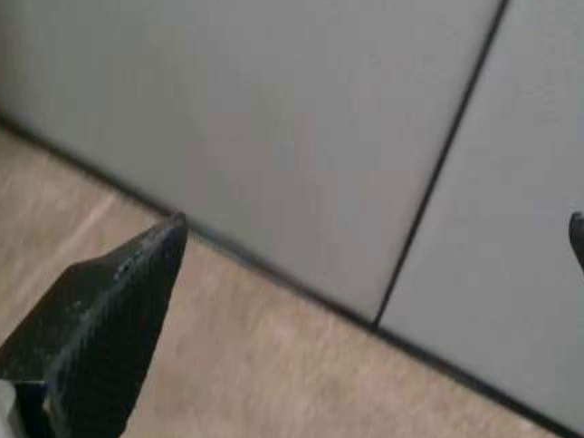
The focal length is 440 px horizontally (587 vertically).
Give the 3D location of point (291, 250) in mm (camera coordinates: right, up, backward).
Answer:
(0, -30, -552)

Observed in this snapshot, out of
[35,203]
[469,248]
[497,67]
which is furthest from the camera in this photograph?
[35,203]

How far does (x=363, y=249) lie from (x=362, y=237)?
14 millimetres

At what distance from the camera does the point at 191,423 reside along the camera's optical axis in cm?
44.9

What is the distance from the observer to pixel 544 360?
46.7 centimetres

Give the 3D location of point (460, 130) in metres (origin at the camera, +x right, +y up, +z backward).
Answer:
(0.154, 0.061, -0.388)

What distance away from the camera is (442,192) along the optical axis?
42.5 centimetres

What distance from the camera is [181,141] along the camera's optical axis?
1.764 ft

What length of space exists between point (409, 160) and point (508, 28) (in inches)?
5.07

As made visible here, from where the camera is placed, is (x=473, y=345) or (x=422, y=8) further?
(x=473, y=345)

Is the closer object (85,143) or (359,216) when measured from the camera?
(359,216)

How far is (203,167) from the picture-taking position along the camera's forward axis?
54.3cm

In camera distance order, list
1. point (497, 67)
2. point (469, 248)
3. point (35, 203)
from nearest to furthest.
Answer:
point (497, 67) → point (469, 248) → point (35, 203)

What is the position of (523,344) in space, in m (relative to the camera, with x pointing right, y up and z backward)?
(0.260, -0.106, -0.471)

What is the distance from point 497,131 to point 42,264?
1.592 ft

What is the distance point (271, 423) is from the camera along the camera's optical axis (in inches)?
18.48

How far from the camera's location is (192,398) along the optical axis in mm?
466

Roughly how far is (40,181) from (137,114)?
147 millimetres

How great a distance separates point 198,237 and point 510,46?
0.416m

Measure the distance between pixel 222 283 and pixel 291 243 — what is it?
95 millimetres

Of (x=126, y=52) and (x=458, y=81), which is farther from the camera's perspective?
(x=126, y=52)

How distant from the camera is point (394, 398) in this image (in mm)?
524

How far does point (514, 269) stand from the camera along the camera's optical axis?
43.0cm
